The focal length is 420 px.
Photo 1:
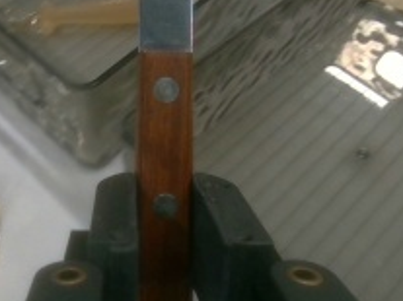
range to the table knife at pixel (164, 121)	8 cm
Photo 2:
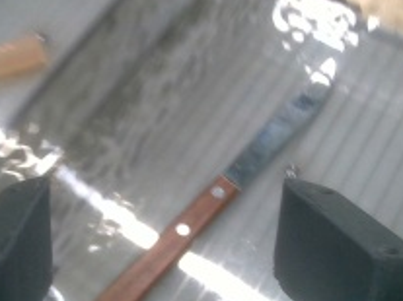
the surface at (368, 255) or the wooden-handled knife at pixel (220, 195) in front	The surface at (368, 255)
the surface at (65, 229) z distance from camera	21 cm
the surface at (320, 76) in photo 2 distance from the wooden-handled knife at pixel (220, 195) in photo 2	11 cm
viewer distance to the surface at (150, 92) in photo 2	23 cm
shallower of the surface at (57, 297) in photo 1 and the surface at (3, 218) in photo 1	The surface at (57, 297) in photo 1
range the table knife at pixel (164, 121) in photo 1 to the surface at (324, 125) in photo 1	22 cm
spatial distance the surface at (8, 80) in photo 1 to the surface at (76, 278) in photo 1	19 cm
